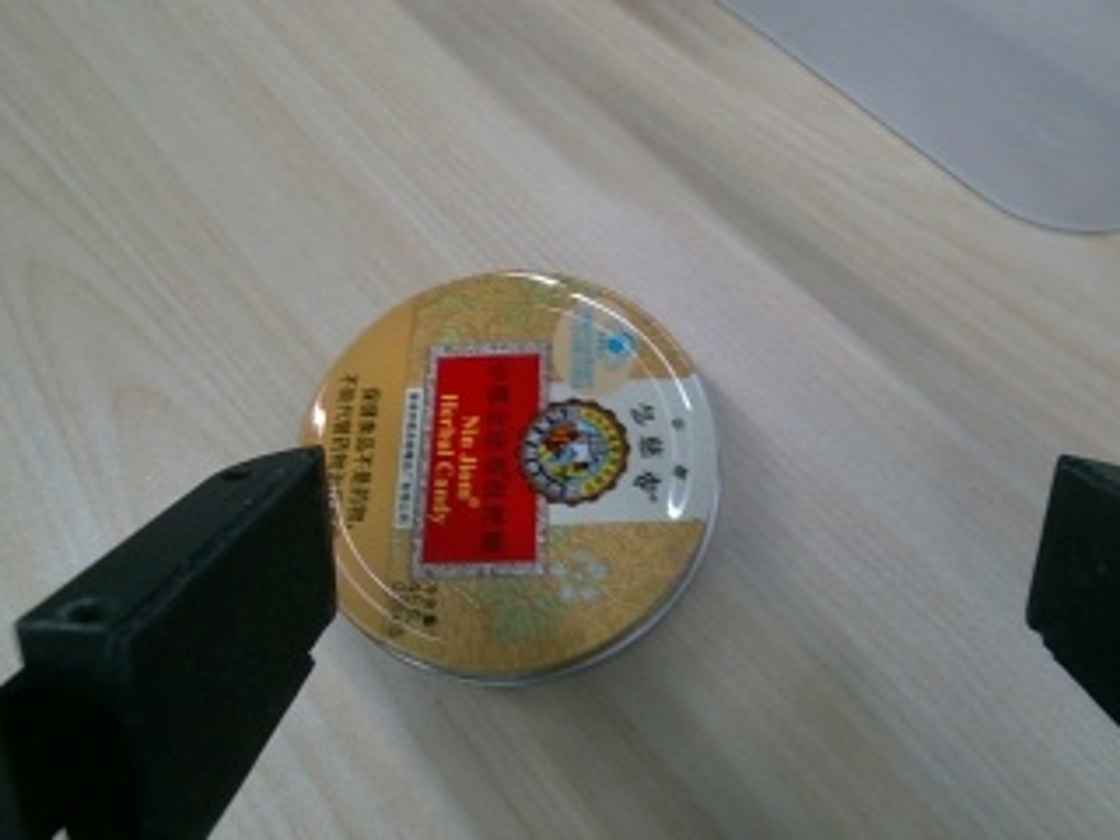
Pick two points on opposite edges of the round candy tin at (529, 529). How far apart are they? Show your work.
Actual size ~ 6.9 cm
Opposite edges: (473, 277), (561, 670)
Size in pixels = sqrt((561 - 473)**2 + (670 - 277)**2) = 403 px
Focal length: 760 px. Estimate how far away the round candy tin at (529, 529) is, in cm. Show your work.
Depth = focal length * actual size / size in pixels = 760 * 6.9 / 403 = 13.0 cm
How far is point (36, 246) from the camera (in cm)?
17.4
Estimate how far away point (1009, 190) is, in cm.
16.8
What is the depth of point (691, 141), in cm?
17.8
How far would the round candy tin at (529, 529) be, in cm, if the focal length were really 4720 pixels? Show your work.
Depth = focal length * actual size / size in pixels = 4720 * 6.9 / 403 = 80.8 cm
